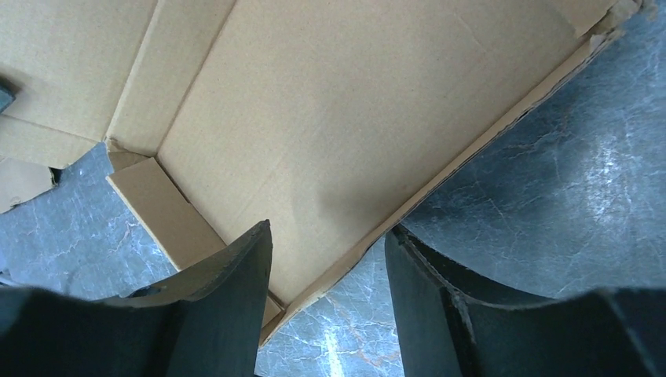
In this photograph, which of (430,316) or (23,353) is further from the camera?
(430,316)

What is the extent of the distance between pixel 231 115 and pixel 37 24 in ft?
0.29

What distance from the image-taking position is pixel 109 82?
0.565ft

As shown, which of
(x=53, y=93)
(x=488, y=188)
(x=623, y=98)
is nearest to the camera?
(x=623, y=98)

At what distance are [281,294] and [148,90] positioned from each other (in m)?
0.14

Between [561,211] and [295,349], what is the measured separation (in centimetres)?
16.9

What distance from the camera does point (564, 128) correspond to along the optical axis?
11.5 centimetres

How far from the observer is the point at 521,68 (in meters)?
0.12

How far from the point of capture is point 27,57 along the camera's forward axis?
15.1 cm

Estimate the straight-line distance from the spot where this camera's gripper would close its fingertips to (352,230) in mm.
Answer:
18

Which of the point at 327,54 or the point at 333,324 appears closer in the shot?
the point at 327,54

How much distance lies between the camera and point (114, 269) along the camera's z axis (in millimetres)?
333

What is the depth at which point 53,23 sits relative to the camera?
145mm

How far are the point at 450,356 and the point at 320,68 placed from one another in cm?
12.5

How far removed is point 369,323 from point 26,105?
0.21 meters

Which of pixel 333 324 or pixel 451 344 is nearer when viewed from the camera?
pixel 451 344

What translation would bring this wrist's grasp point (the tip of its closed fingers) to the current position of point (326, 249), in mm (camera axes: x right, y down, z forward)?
(-1, 14, 24)

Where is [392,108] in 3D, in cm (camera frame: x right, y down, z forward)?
(2.5, -3.3, 14.0)

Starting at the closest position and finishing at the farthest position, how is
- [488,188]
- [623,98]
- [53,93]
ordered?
1. [623,98]
2. [488,188]
3. [53,93]

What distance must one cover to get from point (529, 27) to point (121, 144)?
218 millimetres

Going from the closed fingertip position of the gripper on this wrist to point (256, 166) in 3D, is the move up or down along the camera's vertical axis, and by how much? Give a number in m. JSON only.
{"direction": "up", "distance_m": 0.030}

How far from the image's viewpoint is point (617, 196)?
11.2 centimetres

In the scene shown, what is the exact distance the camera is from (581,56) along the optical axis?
0.11m

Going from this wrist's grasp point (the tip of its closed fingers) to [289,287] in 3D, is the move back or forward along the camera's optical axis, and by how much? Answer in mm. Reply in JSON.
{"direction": "forward", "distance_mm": 43}

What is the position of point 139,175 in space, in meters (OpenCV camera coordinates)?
(-0.118, -0.009, 0.208)

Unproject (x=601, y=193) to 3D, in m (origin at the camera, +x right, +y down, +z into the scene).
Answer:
(0.091, 0.001, 0.114)

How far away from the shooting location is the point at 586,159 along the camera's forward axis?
0.373 feet
